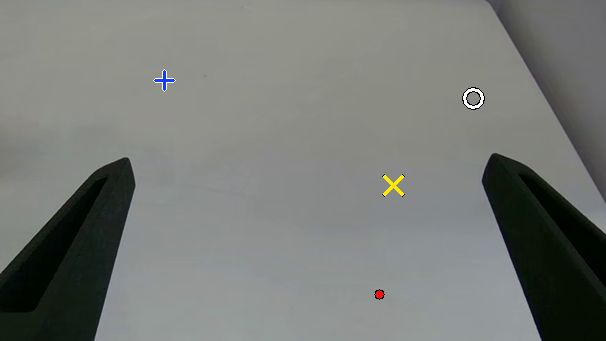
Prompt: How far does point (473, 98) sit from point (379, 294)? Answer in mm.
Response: 287 mm

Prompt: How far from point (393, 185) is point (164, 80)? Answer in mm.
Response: 284 mm

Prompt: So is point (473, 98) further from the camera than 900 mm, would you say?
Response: No

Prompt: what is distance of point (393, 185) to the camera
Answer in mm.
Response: 414 mm

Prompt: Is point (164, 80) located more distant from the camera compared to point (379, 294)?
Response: Yes

